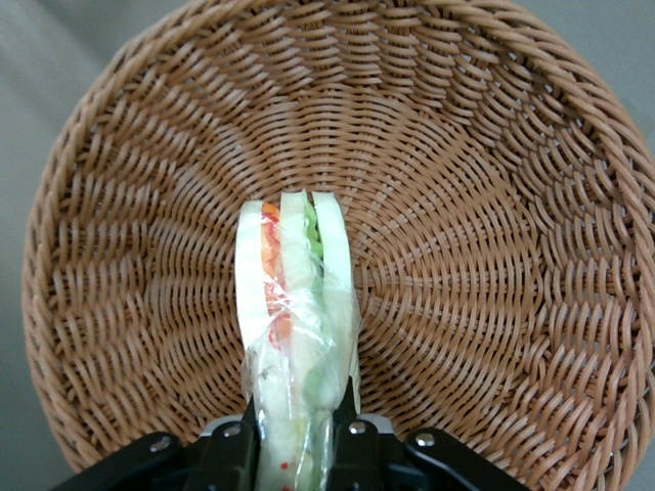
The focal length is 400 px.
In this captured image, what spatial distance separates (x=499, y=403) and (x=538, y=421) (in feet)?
0.07

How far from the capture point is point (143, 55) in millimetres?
182

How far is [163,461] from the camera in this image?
10.3 centimetres

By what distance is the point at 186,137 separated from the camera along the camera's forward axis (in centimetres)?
22.0

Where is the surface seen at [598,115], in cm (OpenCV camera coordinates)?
(10.9, -5.5, 16.0)

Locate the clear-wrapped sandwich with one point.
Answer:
(295, 297)

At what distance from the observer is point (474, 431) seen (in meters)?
0.21

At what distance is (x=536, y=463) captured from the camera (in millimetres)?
182

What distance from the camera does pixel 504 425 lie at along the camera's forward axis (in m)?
0.20

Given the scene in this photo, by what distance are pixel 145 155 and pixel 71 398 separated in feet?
0.42

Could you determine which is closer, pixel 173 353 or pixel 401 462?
pixel 401 462

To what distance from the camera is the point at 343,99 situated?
0.22m

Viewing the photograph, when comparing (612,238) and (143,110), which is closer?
(612,238)

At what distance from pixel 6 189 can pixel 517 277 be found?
0.32 m

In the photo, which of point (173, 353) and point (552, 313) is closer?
point (552, 313)

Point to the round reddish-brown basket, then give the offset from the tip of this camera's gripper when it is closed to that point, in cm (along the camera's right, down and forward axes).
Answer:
[491,257], offset (9.7, -4.9, 4.6)

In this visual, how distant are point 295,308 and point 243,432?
0.159ft

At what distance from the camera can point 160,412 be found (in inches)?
8.63

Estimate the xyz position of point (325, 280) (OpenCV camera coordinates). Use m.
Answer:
(-0.002, 0.012, 0.163)
